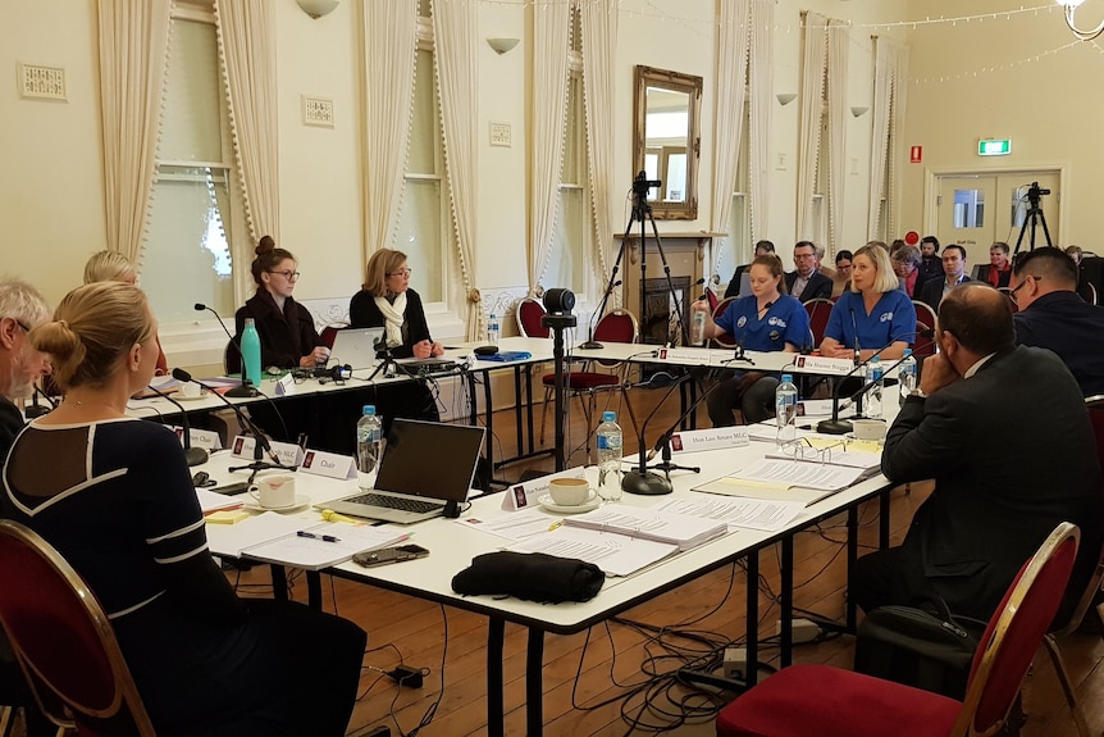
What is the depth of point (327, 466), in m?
2.91
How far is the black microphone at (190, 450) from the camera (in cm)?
305.5
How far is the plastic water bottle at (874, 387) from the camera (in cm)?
366.6
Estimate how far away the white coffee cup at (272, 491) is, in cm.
252.5
